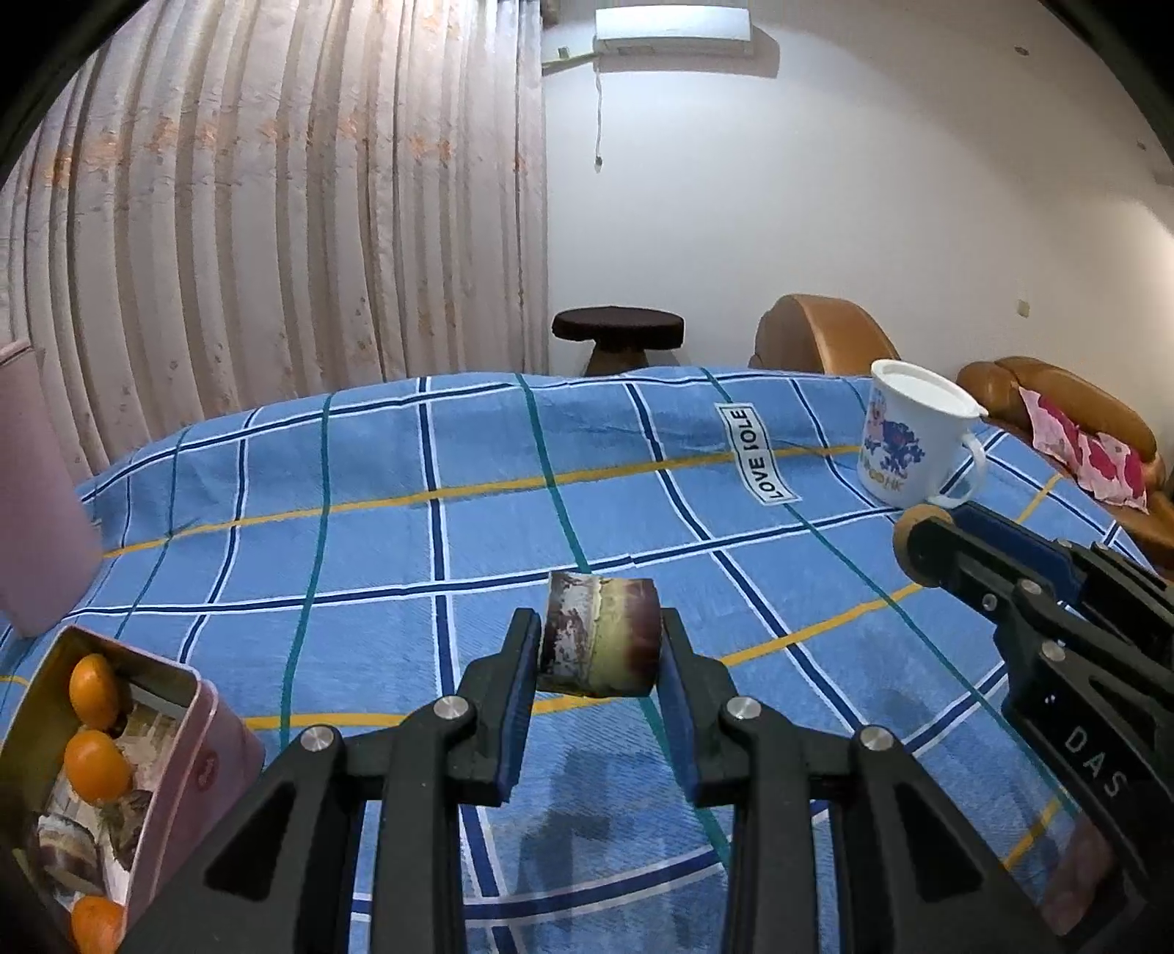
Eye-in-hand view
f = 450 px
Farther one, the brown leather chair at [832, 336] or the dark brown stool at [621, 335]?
The dark brown stool
